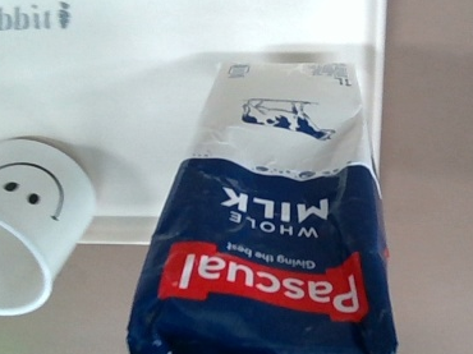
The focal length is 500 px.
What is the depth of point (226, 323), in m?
0.117
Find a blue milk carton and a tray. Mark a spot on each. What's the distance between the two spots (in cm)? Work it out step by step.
Blue milk carton: pixel (262, 339), depth ≈ 11.5 cm
Tray: pixel (83, 44), depth ≈ 31.5 cm
Gap across the image ≈ 18.1 cm
Depth gap = 31.5 - 11.5 = 20.0 cm
Straight-line distance = √(gap across the image² + depth gap²) = √(18.1² + 20.0²) = 27.0 cm
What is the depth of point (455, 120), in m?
0.329
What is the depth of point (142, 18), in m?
0.303
